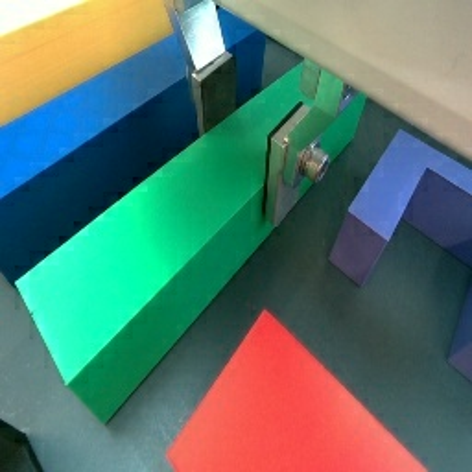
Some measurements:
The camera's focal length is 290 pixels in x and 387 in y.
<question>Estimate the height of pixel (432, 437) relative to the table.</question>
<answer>0.000 m</answer>
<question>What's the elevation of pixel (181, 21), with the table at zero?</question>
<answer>0.070 m</answer>
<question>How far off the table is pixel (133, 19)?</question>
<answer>0.037 m</answer>
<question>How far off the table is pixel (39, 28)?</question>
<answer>0.051 m</answer>
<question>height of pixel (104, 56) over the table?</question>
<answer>0.027 m</answer>
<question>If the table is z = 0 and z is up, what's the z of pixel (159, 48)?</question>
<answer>0.037 m</answer>
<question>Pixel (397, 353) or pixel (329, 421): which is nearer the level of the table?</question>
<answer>pixel (397, 353)</answer>
